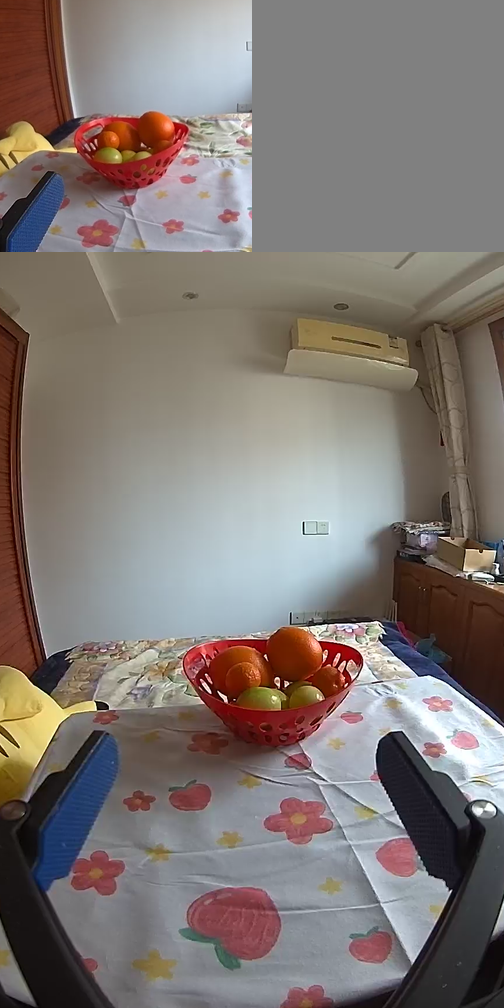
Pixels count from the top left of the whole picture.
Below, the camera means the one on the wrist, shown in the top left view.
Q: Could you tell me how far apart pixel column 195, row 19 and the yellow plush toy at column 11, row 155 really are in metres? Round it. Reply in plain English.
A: The distance of pixel column 195, row 19 from the yellow plush toy at column 11, row 155 is about 1.8 metres.
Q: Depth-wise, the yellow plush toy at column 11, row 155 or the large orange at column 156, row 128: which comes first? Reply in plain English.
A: Looking at the yellow plush toy at column 11, row 155 and the large orange at column 156, row 128, the camera sits closer to the large orange.
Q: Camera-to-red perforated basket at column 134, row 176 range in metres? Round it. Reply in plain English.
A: The camera is separated from the red perforated basket at column 134, row 176 by 0.4 metres.
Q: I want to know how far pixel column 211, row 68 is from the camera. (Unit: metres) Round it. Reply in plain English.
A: Pixel column 211, row 68 is at a depth of 2.0 metres.
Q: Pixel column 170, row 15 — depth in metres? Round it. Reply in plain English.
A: In this image, the depth of pixel column 170, row 15 is roughly 1.9 metres.
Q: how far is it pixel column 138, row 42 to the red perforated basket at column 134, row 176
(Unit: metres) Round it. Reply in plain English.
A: The distance of pixel column 138, row 42 from the red perforated basket at column 134, row 176 is about 1.9 metres.
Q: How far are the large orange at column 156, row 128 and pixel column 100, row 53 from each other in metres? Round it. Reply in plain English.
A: In the real scene, the large orange at column 156, row 128 and pixel column 100, row 53 are separated by 2.0 metres, point to point.
